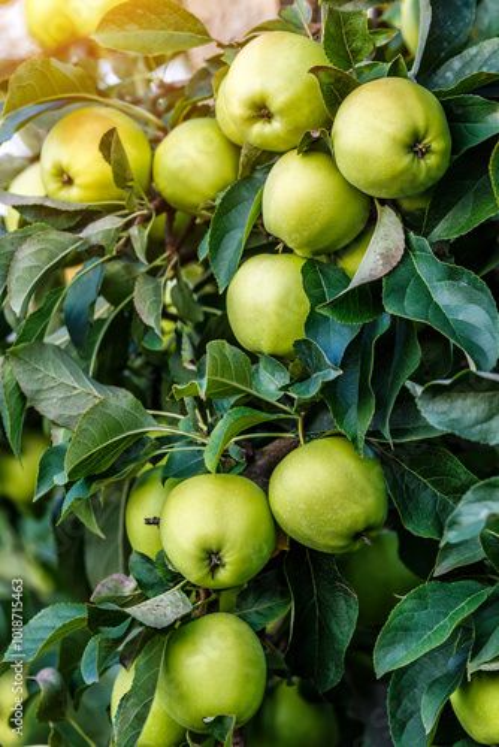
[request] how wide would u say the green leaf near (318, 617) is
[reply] approx. 1.6 in
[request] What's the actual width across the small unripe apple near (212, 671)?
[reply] approx. 2.9 in
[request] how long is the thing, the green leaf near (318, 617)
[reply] approx. 3.6 in
